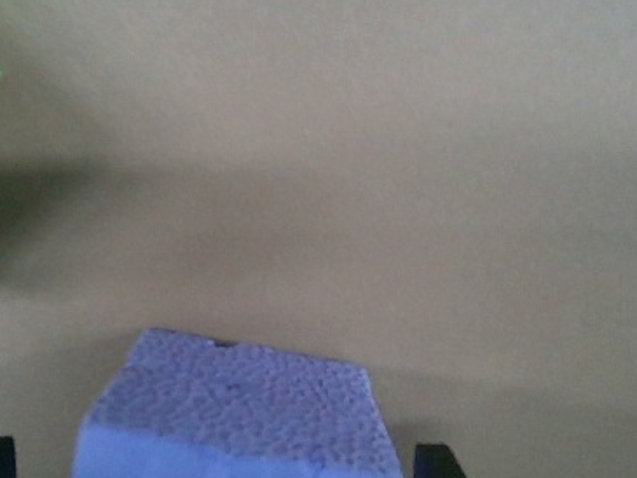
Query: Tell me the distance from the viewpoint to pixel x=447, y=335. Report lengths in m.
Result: 0.178 m
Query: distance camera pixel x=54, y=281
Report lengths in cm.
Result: 16.9 cm
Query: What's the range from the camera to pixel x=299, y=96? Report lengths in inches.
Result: 6.2 in
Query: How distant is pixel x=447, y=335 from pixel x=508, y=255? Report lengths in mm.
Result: 26 mm
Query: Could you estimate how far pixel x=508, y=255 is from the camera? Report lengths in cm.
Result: 17.2 cm
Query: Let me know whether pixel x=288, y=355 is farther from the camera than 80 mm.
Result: yes
